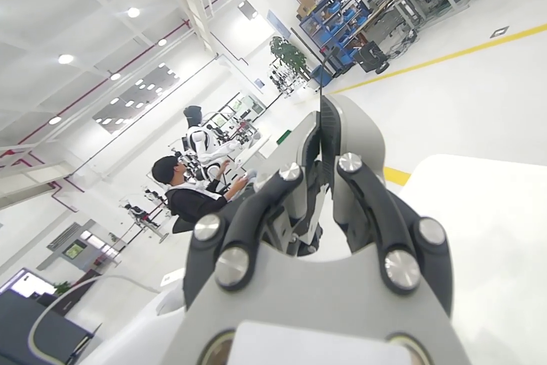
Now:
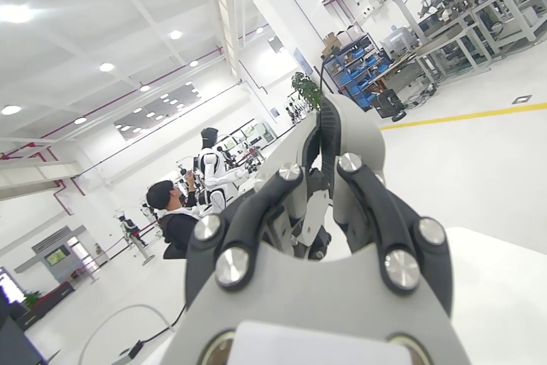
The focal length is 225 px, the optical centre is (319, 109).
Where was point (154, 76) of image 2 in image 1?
[122, 63]
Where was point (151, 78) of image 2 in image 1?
[119, 65]
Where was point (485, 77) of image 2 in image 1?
[464, 15]
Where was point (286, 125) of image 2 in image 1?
[273, 94]
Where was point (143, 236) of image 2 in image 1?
[153, 219]
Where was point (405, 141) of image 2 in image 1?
[389, 91]
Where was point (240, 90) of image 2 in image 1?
[219, 65]
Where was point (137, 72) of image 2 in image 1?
[101, 61]
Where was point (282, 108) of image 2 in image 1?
[266, 77]
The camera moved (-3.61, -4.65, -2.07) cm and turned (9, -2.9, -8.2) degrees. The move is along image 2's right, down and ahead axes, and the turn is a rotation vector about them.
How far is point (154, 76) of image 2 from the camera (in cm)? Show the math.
Match in image 1: (122, 63)
Lens distortion: small
With the camera's turn undone = (122, 63) rotated by (-9, 2.9, 8.2) degrees = (152, 75)
Parallax in x = 152 - 154 = -2 px, too small to triangulate
Depth by eye ≈ 602.0 cm
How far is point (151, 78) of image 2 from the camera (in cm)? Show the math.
Match in image 1: (119, 65)
Lens distortion: small
With the camera's turn undone = (119, 65) rotated by (-9, 2.9, 8.2) degrees = (149, 77)
Parallax in x = 149 - 151 = -2 px, too small to triangulate
Depth by eye ≈ 602.0 cm
